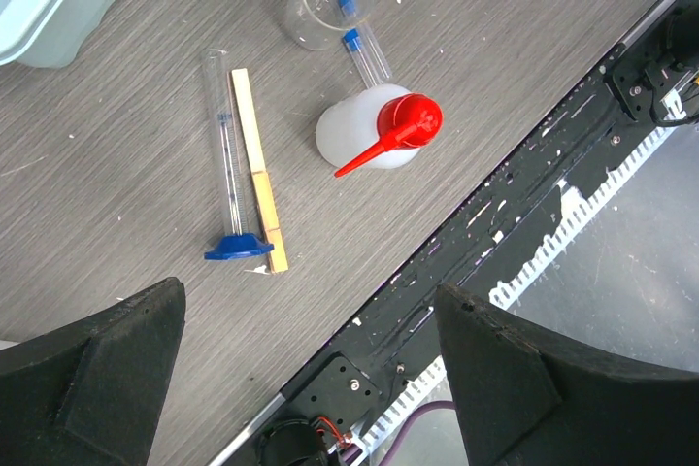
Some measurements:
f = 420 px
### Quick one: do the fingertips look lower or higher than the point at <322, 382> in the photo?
Higher

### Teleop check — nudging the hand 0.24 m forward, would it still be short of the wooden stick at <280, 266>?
No

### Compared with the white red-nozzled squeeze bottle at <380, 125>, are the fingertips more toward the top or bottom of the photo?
Bottom

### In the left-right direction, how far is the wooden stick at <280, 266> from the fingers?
Left: 0.029 m

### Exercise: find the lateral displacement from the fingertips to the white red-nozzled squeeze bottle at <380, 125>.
Right: 0.044 m

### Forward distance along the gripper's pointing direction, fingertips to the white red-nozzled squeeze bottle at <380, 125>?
0.146 m

